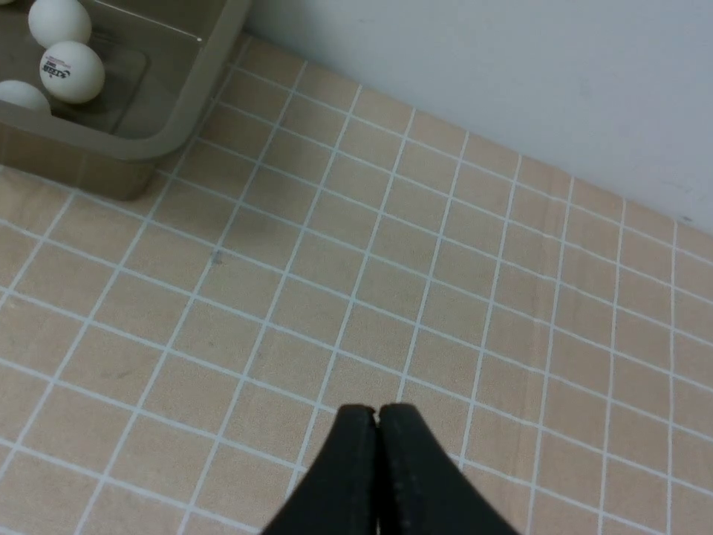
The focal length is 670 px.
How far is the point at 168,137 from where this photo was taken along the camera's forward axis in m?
0.361

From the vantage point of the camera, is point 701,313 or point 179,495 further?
point 701,313

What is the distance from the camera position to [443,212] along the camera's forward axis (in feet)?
1.668

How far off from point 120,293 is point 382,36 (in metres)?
0.273

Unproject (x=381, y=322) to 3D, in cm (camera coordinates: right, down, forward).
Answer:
(1.7, 3.7, 44.6)

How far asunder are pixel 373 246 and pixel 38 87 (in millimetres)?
249

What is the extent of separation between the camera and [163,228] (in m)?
0.436

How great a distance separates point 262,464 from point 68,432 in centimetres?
10.5

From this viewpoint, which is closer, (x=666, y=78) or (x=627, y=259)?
(x=666, y=78)

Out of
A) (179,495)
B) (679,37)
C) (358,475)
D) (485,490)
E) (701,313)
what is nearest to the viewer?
(358,475)

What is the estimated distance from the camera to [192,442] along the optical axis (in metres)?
0.374

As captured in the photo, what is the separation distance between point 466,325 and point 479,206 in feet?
0.351

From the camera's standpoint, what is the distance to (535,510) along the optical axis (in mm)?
409

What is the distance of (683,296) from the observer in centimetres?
53.3

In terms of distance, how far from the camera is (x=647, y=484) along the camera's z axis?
0.440 m

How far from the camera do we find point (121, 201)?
1.433 ft

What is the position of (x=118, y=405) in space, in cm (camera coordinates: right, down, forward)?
(-13.2, 7.7, 37.3)

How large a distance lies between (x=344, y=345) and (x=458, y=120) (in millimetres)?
231

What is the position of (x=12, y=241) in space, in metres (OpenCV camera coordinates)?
(-0.205, -0.016, 0.403)

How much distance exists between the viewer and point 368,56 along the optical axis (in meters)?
0.534

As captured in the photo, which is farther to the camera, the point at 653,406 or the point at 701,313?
the point at 701,313

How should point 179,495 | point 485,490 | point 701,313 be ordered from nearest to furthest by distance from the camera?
1. point 179,495
2. point 485,490
3. point 701,313

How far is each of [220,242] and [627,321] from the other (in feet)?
0.994
